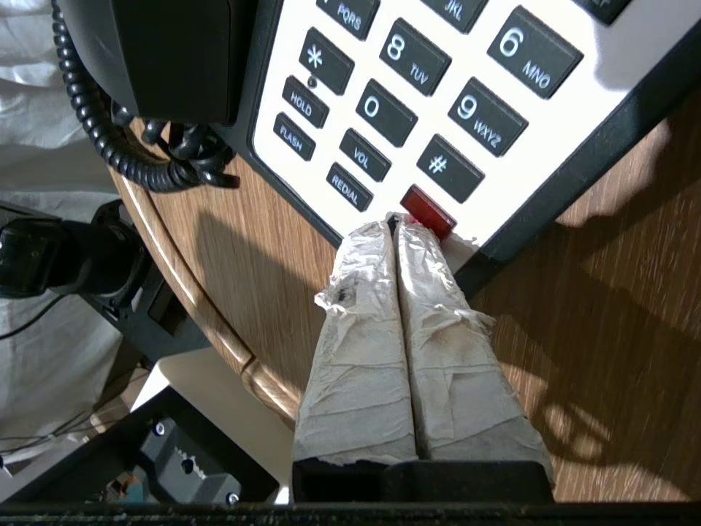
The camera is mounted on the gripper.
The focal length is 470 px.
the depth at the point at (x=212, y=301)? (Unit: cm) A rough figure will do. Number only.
26
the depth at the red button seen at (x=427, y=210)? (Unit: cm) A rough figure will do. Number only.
11
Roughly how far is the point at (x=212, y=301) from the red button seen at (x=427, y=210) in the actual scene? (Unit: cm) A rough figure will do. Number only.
18
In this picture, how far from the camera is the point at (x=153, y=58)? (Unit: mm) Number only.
127
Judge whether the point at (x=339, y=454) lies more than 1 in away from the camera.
yes
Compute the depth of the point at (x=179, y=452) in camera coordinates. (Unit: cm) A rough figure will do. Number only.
25
